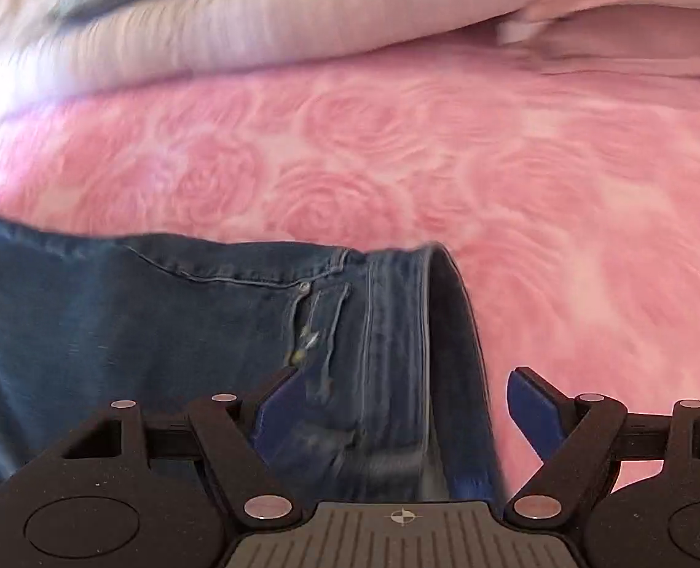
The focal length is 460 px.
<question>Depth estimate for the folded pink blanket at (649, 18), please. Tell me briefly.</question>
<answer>The camera sees the folded pink blanket at (649, 18) at a depth of 400 mm.</answer>
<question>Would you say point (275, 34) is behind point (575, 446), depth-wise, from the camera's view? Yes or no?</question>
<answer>Yes</answer>
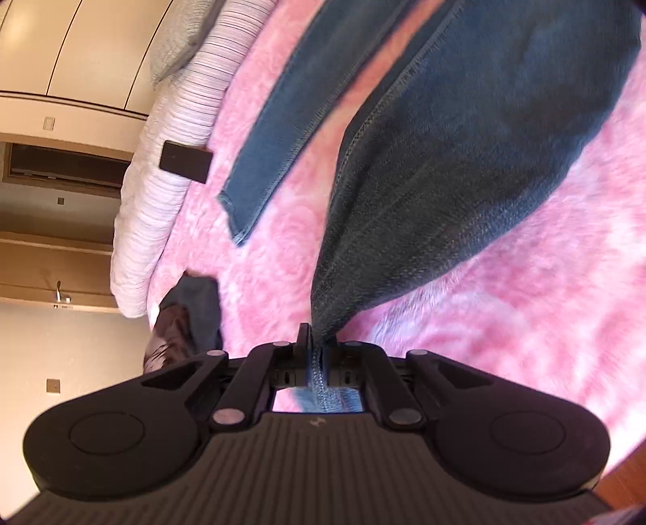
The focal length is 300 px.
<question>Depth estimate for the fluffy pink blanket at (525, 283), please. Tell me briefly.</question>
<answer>The camera sees the fluffy pink blanket at (525, 283) at a depth of 164 mm.</answer>
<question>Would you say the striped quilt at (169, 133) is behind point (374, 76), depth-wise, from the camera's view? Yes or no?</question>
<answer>Yes</answer>
